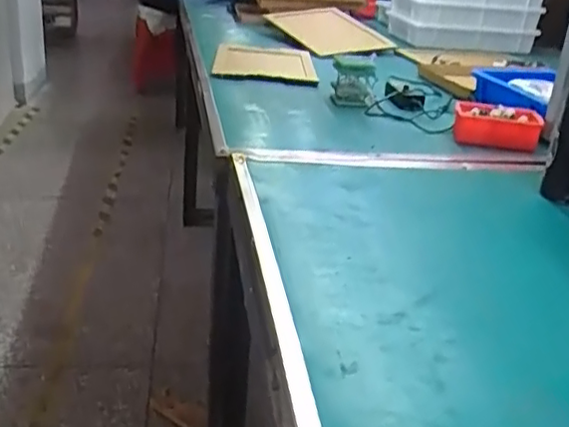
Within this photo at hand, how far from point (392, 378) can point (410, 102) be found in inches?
35.42

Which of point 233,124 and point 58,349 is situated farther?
point 58,349

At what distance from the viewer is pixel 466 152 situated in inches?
43.24

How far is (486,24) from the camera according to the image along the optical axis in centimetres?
201.9

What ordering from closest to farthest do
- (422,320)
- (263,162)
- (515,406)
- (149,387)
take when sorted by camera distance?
(515,406)
(422,320)
(263,162)
(149,387)

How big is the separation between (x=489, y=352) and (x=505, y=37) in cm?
171.4

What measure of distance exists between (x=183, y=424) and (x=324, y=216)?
803 mm

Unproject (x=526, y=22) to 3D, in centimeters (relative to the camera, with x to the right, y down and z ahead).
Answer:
(77.7, -61.2, 202.9)

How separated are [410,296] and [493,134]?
57.0 cm

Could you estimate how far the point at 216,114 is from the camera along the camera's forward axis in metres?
1.38

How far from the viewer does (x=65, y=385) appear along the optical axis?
4.849 feet

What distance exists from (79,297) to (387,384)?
4.520 ft

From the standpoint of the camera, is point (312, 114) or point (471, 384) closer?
point (471, 384)

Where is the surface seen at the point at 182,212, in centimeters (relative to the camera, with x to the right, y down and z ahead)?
(-35.6, -0.5, 222.6)

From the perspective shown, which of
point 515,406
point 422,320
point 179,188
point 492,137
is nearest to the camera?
point 515,406

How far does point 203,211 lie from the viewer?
7.205 feet

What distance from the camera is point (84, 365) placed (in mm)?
1522

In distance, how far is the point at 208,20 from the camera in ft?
7.09

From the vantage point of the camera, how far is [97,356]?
1.55 meters

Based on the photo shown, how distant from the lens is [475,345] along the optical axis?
0.58 meters

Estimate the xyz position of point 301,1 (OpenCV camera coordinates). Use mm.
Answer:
(57, -715, 2141)

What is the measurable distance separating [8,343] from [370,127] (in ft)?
3.57

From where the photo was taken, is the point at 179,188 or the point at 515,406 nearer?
the point at 515,406
